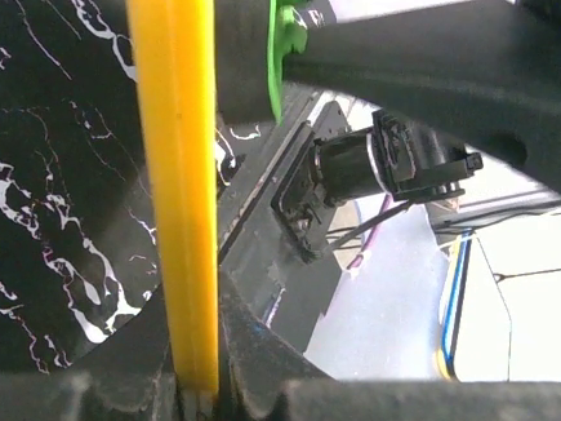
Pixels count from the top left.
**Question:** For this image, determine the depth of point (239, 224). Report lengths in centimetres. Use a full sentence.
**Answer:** The estimated depth of point (239, 224) from the camera is 42.8 centimetres.

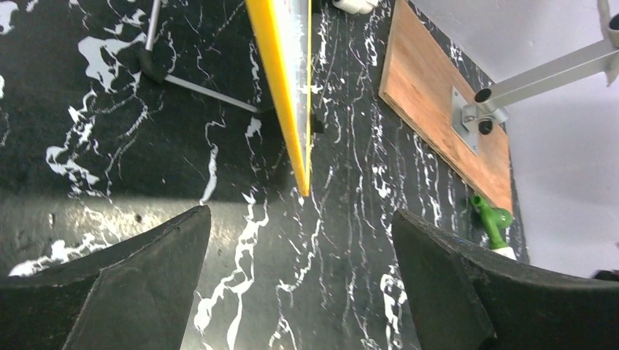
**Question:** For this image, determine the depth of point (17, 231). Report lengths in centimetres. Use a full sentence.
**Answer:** The estimated depth of point (17, 231) from the camera is 17.1 centimetres.

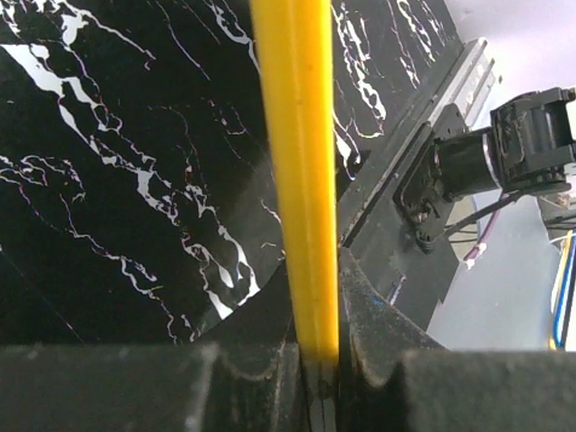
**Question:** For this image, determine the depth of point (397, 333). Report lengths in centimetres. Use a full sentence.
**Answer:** The estimated depth of point (397, 333) from the camera is 8.4 centimetres.

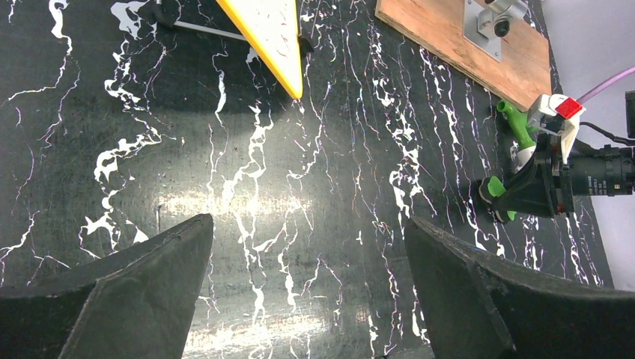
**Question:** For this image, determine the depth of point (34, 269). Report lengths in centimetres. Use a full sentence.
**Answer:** The estimated depth of point (34, 269) from the camera is 23.8 centimetres.

